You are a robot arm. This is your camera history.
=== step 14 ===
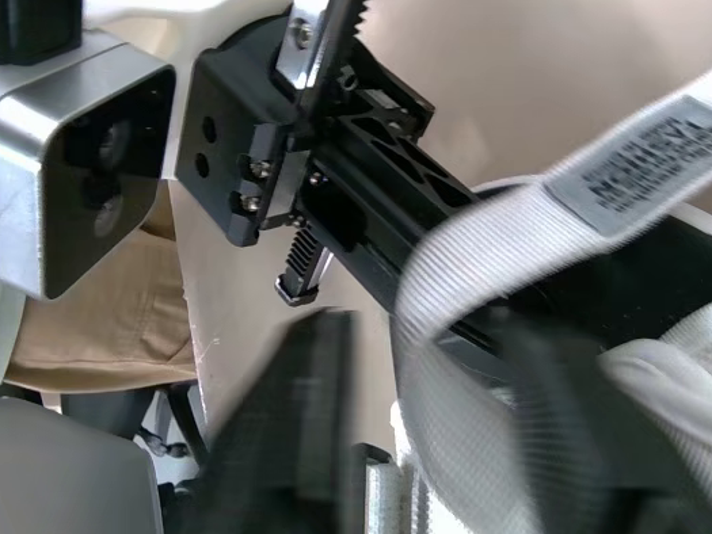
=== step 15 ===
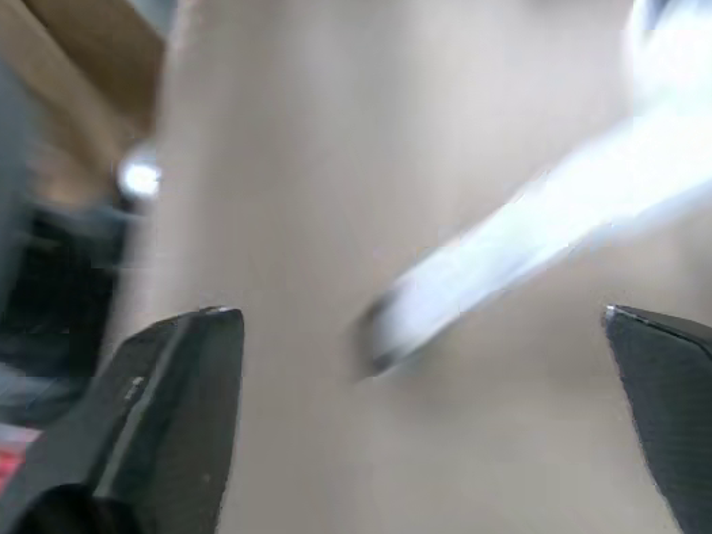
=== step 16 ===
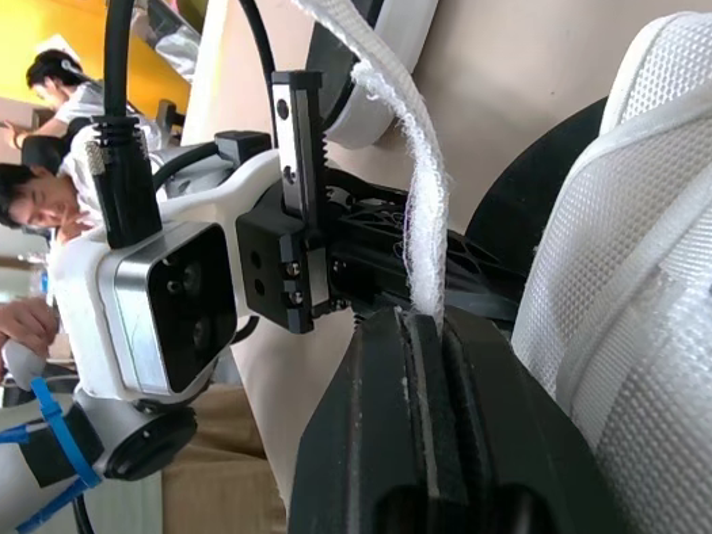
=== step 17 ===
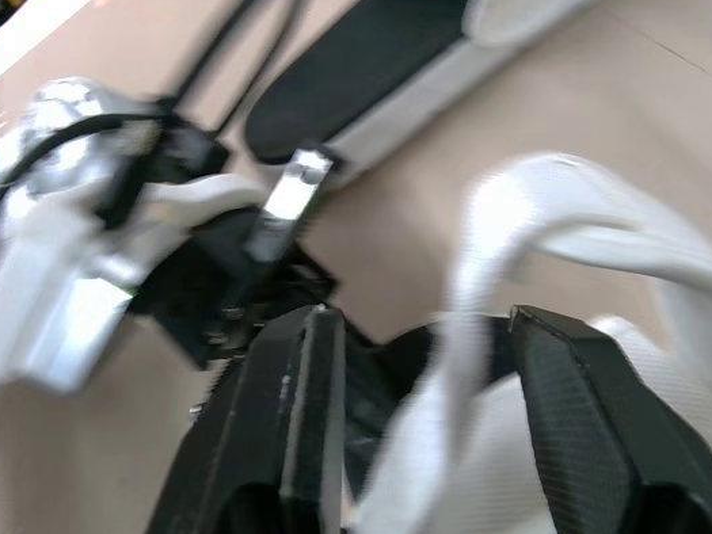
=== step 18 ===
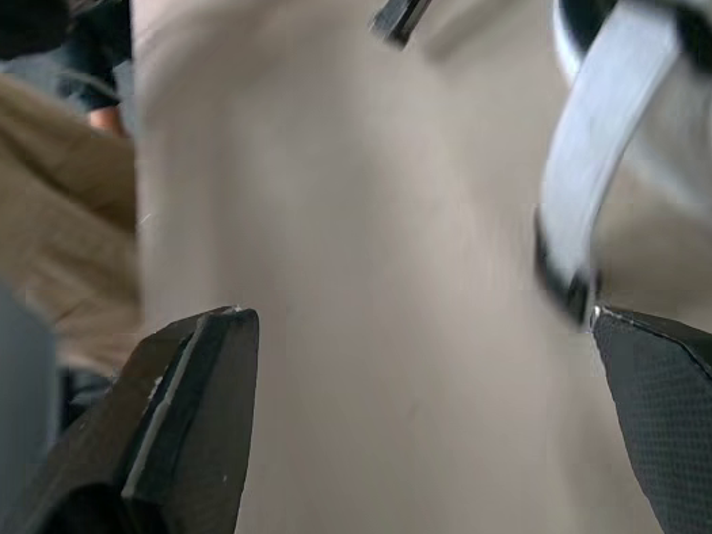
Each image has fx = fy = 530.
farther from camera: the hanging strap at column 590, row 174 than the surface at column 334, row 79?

Nope

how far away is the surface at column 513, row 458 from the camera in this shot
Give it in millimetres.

~117 millimetres

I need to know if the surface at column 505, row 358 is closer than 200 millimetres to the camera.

Yep

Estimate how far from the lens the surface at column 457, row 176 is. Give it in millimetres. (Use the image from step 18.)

~160 millimetres

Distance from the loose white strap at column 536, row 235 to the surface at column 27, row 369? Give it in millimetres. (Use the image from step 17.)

~129 millimetres

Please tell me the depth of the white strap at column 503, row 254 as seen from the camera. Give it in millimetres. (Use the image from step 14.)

~93 millimetres

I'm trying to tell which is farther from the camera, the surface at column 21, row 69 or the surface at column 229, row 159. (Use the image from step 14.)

The surface at column 229, row 159

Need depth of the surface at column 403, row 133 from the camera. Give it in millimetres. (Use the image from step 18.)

~180 millimetres

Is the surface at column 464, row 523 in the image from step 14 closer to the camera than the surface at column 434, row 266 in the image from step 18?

Yep

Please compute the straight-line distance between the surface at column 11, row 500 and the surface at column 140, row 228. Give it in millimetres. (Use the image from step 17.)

~204 millimetres

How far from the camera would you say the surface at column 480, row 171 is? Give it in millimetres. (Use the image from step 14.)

~177 millimetres

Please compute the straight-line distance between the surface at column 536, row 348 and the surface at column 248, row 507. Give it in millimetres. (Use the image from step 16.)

~707 millimetres

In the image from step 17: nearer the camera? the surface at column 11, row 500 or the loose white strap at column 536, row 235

The loose white strap at column 536, row 235

